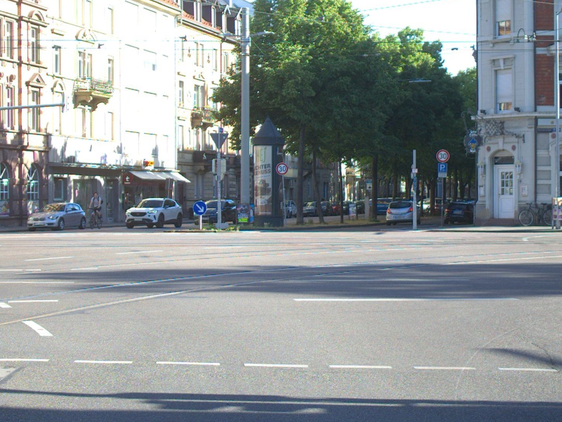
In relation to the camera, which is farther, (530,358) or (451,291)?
(451,291)

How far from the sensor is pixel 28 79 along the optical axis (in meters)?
72.8

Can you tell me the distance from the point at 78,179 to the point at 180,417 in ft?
235

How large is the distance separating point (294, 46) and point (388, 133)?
33.5 feet

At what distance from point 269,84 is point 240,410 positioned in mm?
60190

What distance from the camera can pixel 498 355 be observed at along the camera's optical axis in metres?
12.0

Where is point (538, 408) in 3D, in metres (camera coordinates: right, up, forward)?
(1.78, -1.36, 9.22)

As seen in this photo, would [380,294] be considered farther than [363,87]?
No

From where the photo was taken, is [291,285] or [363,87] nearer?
[291,285]

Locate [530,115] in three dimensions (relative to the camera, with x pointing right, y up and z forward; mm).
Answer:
(10879, 4153, 58015)

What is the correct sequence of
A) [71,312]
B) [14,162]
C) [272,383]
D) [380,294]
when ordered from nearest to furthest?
[272,383] < [71,312] < [380,294] < [14,162]

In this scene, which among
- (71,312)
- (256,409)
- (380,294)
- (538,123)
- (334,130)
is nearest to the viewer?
(256,409)

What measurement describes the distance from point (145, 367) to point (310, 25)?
59.2 m

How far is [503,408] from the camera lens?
9159 millimetres

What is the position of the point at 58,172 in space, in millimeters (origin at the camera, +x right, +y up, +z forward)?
(-12854, 2228, 76143)

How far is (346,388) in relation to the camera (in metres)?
9.90

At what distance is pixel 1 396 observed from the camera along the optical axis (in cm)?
899

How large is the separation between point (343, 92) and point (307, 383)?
5976 centimetres

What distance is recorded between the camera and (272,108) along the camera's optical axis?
234ft

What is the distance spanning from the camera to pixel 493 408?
9182 mm

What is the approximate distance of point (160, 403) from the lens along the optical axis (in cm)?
910

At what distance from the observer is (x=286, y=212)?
65266mm

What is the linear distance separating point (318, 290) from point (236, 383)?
8.58 meters
